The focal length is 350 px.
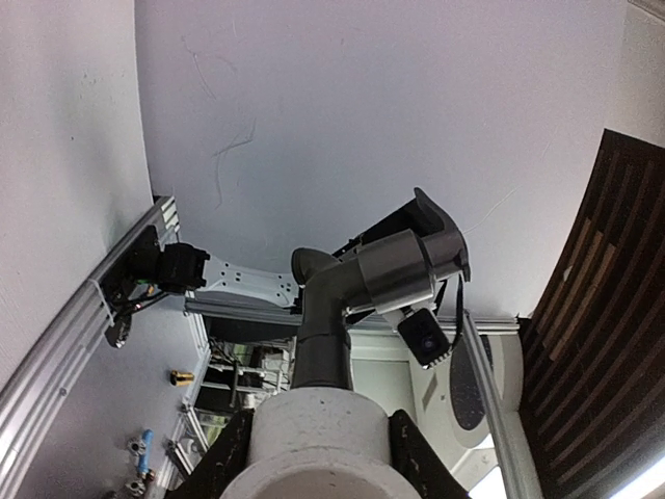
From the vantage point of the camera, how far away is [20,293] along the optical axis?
0.331 m

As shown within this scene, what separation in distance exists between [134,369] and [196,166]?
0.435 metres

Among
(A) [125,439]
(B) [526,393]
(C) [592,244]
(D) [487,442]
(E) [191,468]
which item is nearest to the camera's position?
(A) [125,439]

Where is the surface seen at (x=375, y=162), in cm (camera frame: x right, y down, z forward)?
(10.1, -15.6, 66.7)

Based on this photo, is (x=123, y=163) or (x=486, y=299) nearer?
(x=123, y=163)

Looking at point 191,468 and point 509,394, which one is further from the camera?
point 509,394

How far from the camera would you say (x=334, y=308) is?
12.2 centimetres

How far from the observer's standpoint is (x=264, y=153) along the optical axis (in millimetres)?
671

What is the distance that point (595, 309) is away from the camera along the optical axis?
1.709 metres

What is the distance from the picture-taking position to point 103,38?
0.428m

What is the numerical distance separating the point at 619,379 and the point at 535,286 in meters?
1.404

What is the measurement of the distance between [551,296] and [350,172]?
2.309 meters

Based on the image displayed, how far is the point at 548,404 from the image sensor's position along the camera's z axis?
2.035 meters

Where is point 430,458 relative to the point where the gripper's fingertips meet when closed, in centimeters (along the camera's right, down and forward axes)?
(2.3, -0.4, -2.8)

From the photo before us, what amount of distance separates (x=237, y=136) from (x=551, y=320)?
99.01 inches

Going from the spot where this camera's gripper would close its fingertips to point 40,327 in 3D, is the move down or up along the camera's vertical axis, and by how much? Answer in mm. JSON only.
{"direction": "down", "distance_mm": 63}

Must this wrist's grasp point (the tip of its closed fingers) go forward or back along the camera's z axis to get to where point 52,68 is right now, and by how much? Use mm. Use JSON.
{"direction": "forward", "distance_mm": 242}

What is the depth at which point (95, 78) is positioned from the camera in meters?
0.435

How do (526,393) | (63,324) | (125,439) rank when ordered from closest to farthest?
(63,324), (125,439), (526,393)

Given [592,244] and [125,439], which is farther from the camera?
[592,244]

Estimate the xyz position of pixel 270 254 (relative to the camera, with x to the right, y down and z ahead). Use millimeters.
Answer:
(-120, 24, 801)

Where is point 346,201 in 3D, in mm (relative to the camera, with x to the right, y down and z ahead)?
(47, -86, 715)

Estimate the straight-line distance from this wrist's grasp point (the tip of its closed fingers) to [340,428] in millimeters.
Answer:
26

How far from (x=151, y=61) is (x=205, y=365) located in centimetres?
87.4

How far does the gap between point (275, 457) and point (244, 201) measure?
70.0cm

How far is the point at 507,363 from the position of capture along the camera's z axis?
2.473 meters

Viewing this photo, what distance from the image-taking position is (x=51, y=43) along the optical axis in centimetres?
31.9
